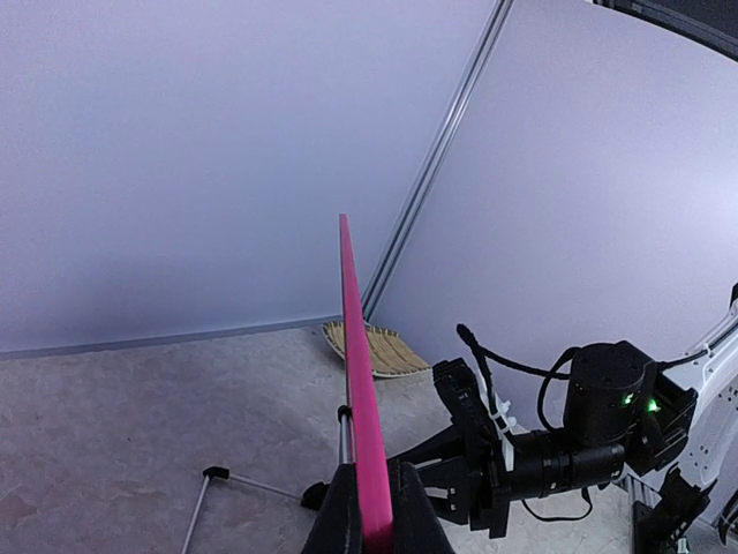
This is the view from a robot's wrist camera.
Q1. please estimate depth for the spot at pixel (363, 21)
A1. 558 mm

Q2. The spot at pixel (217, 384) nearer to the lens than the spot at pixel (580, 373)? Reply YES or NO.
A2. NO

Q3. the spot at pixel (599, 462) or the spot at pixel (683, 51) nearer to camera
A3. the spot at pixel (599, 462)

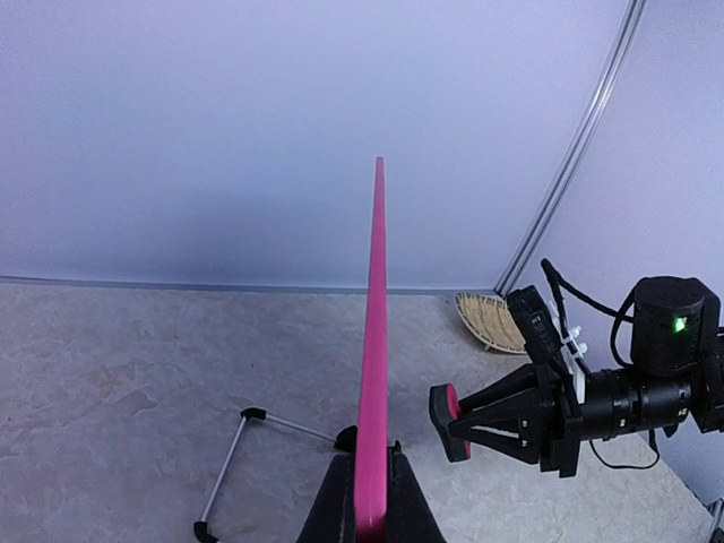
Q4. please estimate depth for the eraser at (446, 420)
A4. 298 mm

Q5. The spot at pixel (379, 309) nearer to the lens than the spot at pixel (145, 201)? Reply YES or NO.
A5. YES

Q6. the spot at pixel (508, 35) or the spot at pixel (225, 518) nearer to camera
A6. the spot at pixel (225, 518)

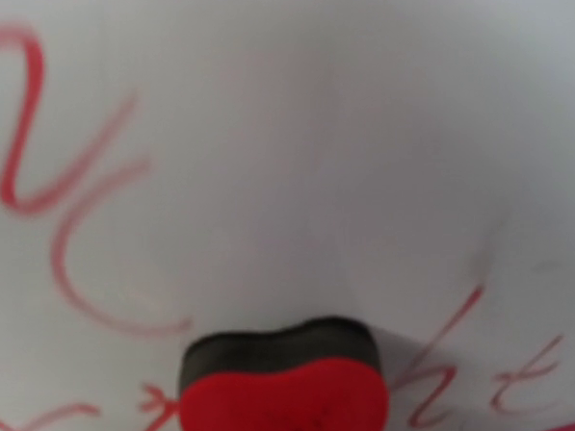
Q7. please estimate depth for the red eraser at (284, 398)
A7. 78 mm

Q8. The spot at pixel (493, 311) nearer to the lens than the spot at pixel (5, 57)? Reply YES or NO.
A8. NO

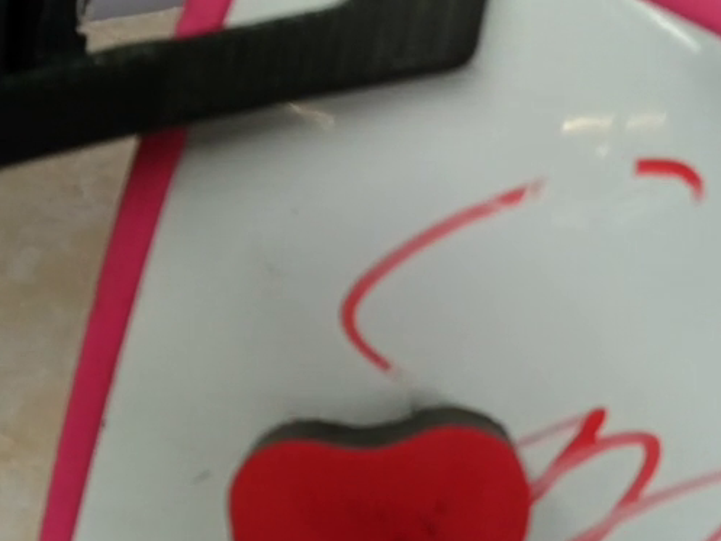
Q9. please estimate depth for the spot at pixel (682, 263)
A9. 91 mm

